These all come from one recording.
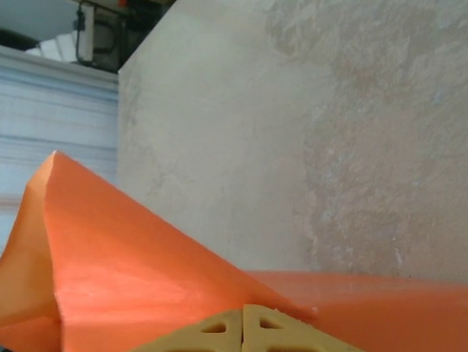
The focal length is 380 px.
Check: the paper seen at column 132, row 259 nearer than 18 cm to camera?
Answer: Yep
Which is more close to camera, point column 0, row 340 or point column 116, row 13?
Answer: point column 0, row 340
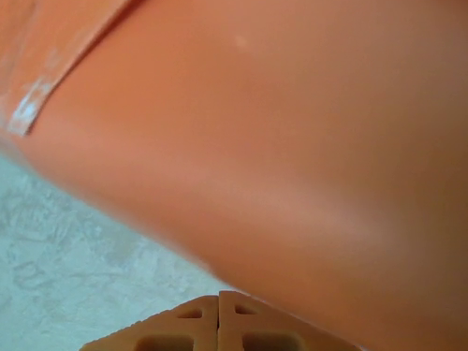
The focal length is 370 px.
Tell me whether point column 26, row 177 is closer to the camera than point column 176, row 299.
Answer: Nope
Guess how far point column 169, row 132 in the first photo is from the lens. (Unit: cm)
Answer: Looks like 52.8 cm.
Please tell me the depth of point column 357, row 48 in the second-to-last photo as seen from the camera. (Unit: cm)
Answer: The depth is 27.2 cm.
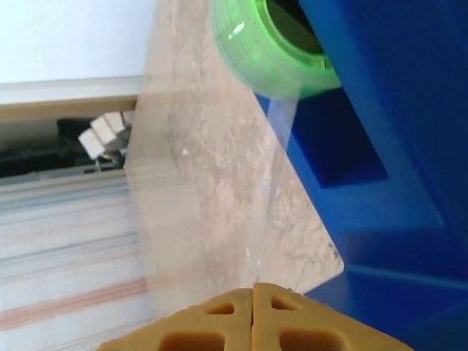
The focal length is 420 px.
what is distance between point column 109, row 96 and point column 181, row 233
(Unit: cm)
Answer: Around 36.2 cm.
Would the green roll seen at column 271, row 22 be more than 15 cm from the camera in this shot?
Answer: Nope
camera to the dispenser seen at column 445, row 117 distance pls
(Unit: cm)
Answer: Depth: 8.5 cm.
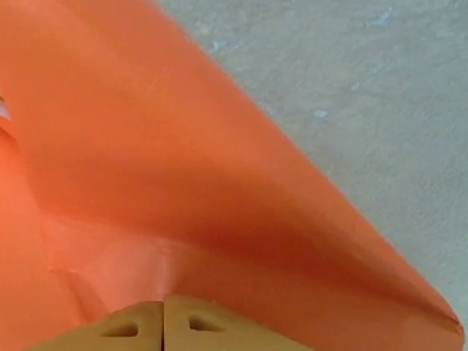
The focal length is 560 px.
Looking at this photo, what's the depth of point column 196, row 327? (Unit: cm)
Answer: Around 8.5 cm.
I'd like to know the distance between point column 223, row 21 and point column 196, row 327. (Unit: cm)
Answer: 21.3 cm or so.
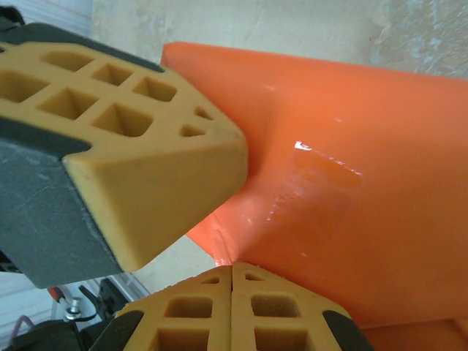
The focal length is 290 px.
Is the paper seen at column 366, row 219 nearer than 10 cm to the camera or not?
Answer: Yep
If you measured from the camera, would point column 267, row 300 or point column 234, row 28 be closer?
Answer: It looks like point column 267, row 300 is nearer.
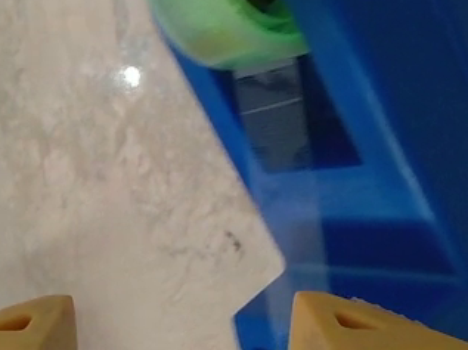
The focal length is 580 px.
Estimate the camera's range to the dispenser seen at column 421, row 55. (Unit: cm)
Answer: It's roughly 11.3 cm from the lens.
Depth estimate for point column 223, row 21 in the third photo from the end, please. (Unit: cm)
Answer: 27.4 cm, roughly.
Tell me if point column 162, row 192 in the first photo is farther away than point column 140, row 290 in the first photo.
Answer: Yep
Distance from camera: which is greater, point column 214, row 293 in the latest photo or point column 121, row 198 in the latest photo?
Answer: Point column 121, row 198 in the latest photo is further.
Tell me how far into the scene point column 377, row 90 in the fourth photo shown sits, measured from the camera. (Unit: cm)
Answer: It's about 25.0 cm away.
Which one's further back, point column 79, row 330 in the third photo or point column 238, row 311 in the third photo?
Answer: Point column 79, row 330 in the third photo lies farther out.
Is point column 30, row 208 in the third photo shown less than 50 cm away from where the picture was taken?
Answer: Nope
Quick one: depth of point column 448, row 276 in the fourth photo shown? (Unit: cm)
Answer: Depth: 22.8 cm.
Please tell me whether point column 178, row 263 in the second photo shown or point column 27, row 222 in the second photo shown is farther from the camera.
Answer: Point column 27, row 222 in the second photo shown, by depth.
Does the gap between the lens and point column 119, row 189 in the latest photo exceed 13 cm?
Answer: Yep
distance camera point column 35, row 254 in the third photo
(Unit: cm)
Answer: The depth is 88.7 cm.
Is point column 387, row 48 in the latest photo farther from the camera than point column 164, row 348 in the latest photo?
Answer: Nope
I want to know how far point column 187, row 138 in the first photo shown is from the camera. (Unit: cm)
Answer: The depth is 48.2 cm.
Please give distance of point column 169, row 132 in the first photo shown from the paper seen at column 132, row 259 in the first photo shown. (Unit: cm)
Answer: Estimated: 44.3 cm.
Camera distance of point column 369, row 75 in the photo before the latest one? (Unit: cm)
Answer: The depth is 6.4 cm.
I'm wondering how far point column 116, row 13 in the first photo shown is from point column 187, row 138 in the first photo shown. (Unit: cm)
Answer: About 277.9 cm, straight-line.
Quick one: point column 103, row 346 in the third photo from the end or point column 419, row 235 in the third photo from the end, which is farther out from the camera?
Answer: Point column 419, row 235 in the third photo from the end, by depth.
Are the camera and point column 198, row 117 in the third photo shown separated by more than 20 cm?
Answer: Yep
